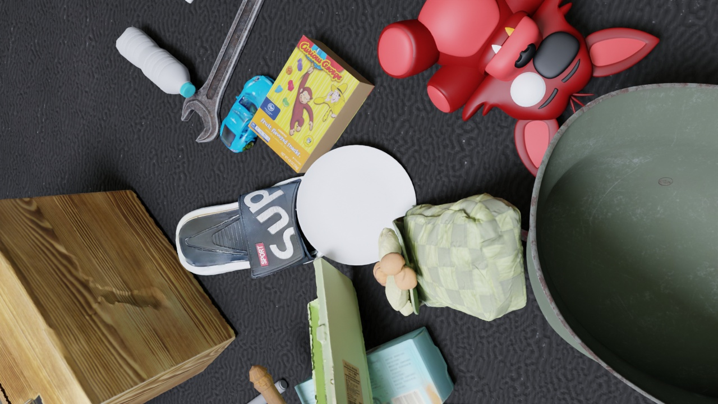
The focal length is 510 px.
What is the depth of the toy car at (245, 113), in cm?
64.3
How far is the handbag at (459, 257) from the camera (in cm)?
48.4
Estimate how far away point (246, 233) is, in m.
0.610
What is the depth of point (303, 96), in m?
0.578
